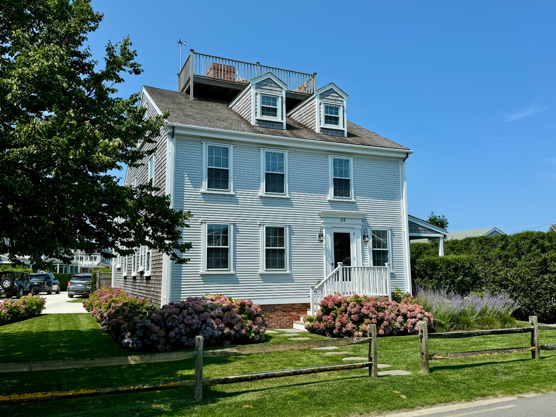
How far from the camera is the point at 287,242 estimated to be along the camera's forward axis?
1669 centimetres

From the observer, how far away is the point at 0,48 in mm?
9234

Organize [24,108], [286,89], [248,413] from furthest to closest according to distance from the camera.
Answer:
[286,89] > [24,108] > [248,413]

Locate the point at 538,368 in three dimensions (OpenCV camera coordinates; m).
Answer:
(5.13, 3.16, 8.80)

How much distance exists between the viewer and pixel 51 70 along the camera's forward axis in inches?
303

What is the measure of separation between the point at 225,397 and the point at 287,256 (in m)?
9.84

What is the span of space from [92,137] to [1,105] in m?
1.51

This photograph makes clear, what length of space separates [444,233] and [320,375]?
13.8 m

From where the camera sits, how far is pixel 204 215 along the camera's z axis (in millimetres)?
15648

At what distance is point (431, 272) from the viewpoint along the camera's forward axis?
1903cm

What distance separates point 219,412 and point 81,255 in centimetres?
8032

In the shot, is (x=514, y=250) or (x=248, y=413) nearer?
(x=248, y=413)

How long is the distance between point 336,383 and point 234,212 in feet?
30.7

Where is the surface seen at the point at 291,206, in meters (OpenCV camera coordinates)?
(0.51, -0.08, 17.02)

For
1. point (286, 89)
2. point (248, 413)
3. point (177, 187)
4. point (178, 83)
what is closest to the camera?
point (248, 413)

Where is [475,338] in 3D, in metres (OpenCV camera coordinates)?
(5.85, 3.84, 13.27)

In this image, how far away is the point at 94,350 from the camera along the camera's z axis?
11266 mm

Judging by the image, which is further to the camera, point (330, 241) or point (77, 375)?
point (330, 241)

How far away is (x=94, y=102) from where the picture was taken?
10.0 m

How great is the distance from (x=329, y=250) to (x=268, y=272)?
2712mm

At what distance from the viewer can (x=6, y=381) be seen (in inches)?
329

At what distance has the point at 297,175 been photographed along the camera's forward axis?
17.3 m

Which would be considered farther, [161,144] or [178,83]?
[178,83]
